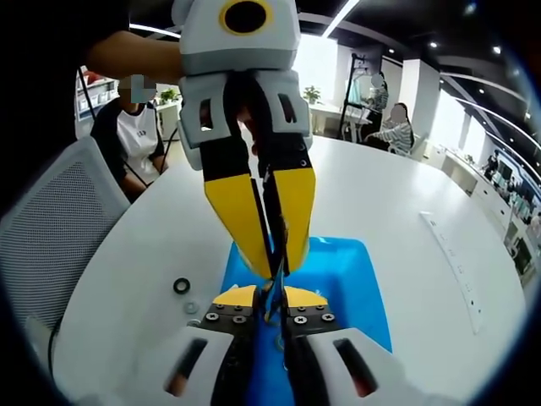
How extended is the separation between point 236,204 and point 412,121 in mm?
4215

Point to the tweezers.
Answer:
(273, 288)

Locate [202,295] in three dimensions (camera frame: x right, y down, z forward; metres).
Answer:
(-0.068, 0.087, 0.151)

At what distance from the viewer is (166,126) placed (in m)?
2.631

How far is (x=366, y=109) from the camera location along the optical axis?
1.495 meters

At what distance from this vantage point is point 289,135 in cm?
8.8

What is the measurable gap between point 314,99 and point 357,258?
10.126 feet

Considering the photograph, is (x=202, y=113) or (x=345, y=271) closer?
(x=202, y=113)

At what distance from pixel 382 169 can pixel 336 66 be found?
3.828 metres

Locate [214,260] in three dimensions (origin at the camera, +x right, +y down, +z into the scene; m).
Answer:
(-0.064, 0.060, 0.186)

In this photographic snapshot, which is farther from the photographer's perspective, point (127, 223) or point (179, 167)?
point (179, 167)

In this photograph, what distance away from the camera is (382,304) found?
100mm

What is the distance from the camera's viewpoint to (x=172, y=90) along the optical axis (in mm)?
2599

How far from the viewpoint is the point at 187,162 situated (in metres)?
0.383

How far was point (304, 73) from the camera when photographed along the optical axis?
2.913 metres

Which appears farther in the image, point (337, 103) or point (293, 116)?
point (337, 103)

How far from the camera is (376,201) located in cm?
30.9

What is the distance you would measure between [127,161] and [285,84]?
749 mm
